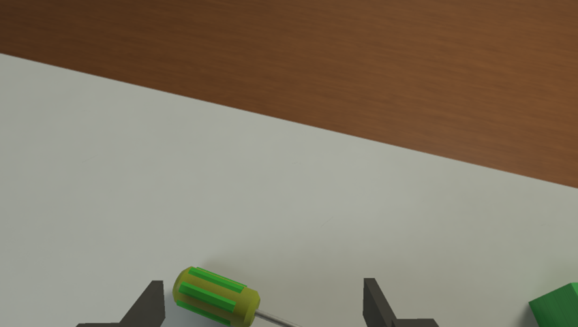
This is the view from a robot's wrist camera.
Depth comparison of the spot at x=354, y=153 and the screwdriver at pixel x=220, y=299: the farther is the spot at x=354, y=153.
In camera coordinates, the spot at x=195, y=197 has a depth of 24 centimeters.
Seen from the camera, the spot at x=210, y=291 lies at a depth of 18 centimeters.
